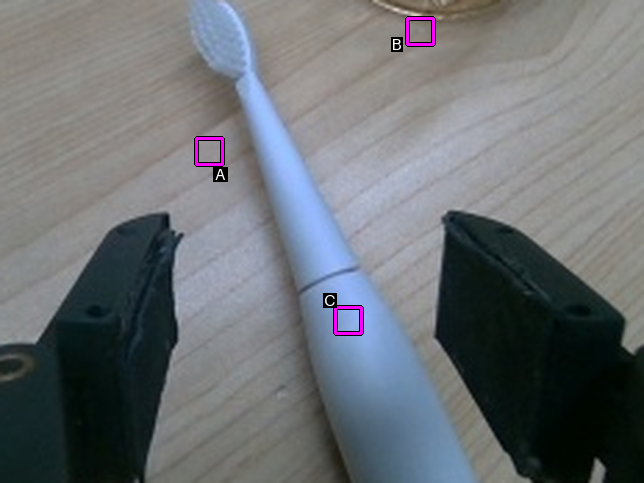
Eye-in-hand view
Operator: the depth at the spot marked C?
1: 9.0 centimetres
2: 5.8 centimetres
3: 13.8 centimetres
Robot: 3
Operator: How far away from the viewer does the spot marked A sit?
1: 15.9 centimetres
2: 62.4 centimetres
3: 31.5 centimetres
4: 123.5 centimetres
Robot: 1
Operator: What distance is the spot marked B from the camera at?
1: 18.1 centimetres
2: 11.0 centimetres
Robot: 1
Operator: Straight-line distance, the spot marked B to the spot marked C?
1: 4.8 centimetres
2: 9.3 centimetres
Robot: 2
